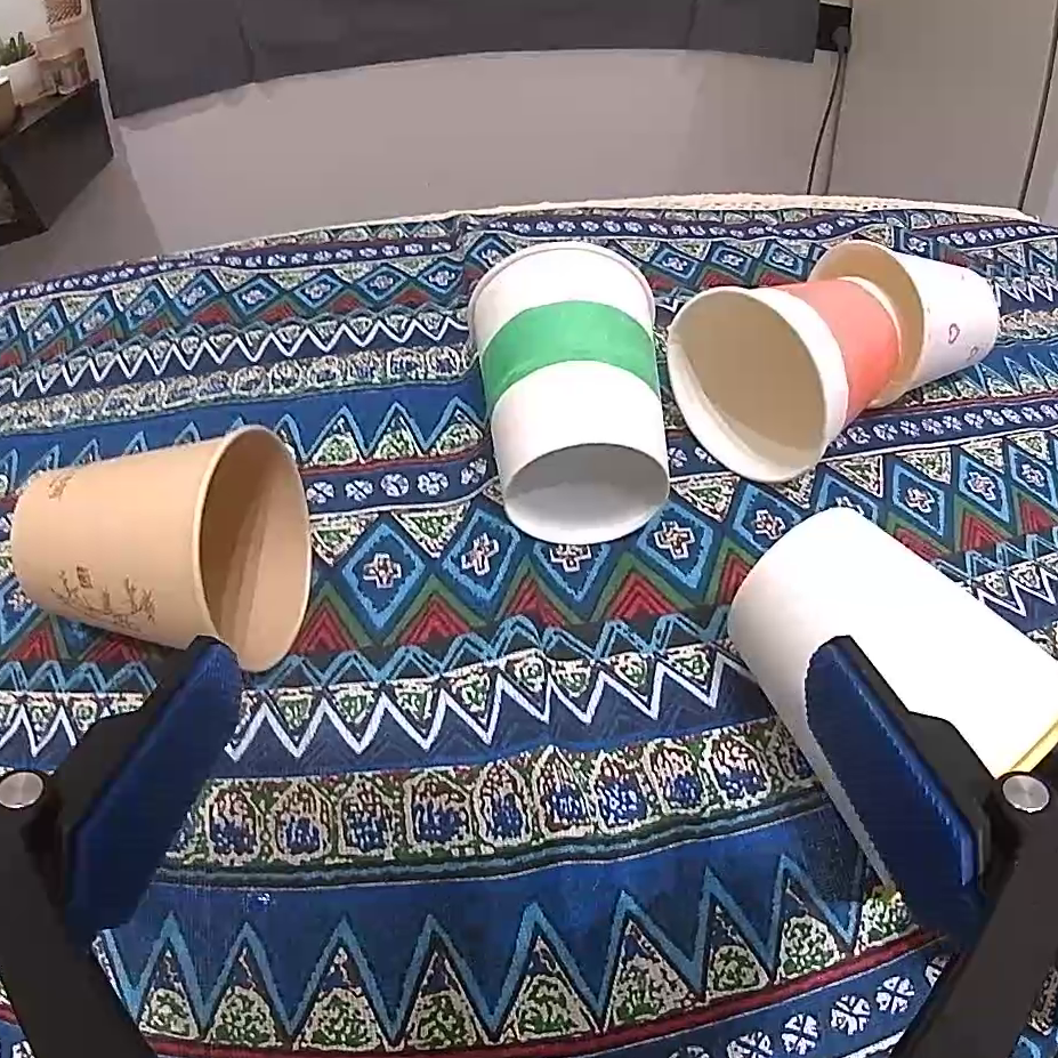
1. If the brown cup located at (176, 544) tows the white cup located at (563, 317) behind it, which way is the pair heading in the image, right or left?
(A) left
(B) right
A
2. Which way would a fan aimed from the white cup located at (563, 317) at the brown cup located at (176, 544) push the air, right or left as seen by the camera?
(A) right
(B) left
B
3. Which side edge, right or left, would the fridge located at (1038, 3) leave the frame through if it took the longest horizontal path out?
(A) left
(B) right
A
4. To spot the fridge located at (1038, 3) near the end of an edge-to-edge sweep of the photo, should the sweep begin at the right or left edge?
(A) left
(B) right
A
